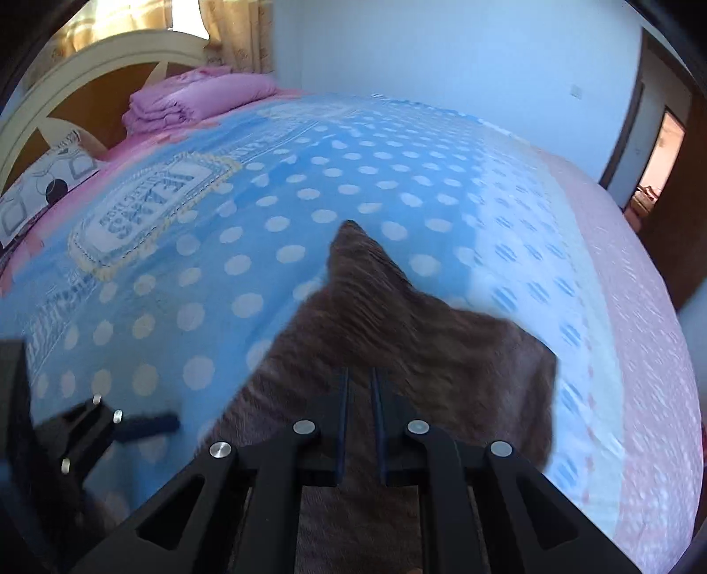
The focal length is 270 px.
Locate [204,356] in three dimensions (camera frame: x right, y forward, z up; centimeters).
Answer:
(-12.6, 19.7, -4.3)

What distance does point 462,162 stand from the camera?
1.521ft

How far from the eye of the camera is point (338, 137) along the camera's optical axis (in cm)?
49.1

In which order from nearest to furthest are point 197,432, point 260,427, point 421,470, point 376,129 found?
point 421,470 < point 260,427 < point 197,432 < point 376,129

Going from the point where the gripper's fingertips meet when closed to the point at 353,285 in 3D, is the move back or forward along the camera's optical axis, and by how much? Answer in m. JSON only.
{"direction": "forward", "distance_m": 0.044}

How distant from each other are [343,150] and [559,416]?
0.51 meters

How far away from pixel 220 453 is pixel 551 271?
0.38 meters

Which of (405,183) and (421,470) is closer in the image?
(421,470)

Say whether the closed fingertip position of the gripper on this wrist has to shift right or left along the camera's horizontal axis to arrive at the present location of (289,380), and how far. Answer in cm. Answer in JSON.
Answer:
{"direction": "left", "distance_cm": 3.8}

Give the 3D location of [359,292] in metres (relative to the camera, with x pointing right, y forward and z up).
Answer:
(0.002, 0.171, 0.007)

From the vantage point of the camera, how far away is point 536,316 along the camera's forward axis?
0.780 feet

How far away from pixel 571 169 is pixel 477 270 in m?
0.92

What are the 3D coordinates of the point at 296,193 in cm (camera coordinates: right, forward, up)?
(-8.4, 34.8, 15.3)

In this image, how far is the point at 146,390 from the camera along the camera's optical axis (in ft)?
0.56

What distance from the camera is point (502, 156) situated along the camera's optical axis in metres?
0.55

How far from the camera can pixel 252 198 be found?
336mm

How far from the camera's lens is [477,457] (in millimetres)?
66

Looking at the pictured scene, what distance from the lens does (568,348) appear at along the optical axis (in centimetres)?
21.7

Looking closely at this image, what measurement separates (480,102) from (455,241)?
1.81 m

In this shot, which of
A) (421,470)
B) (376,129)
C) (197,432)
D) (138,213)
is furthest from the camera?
(376,129)

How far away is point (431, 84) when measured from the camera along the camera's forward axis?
1.36 m

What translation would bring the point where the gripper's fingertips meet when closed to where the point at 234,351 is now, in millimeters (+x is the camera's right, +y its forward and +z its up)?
(-100, 73, -2)

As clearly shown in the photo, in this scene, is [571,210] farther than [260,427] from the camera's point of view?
Yes

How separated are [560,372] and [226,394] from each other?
11.52 inches

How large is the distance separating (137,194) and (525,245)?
64.8cm

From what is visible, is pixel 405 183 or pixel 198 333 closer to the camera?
pixel 198 333

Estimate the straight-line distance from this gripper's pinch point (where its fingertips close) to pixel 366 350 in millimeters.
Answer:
30
